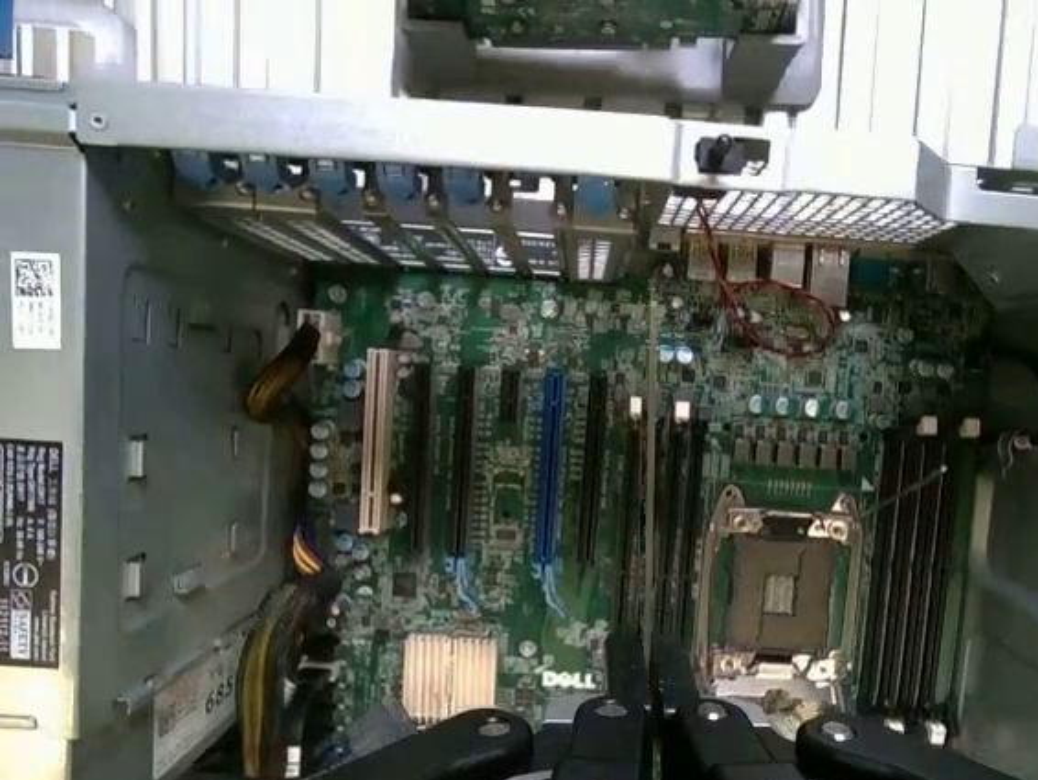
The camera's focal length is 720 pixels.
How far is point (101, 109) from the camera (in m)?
0.188
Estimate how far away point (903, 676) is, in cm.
35.8
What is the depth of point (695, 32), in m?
0.318
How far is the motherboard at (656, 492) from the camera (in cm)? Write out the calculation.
Real size ≈ 30.0 cm
Edges: (308, 502), (928, 485)
Size in pixels = √((928 − 308)² + (502 − 485)²) = 620 px
Depth = focal length × real size ÷ size in pixels = 720 × 30.0 ÷ 620 = 34.8 cm
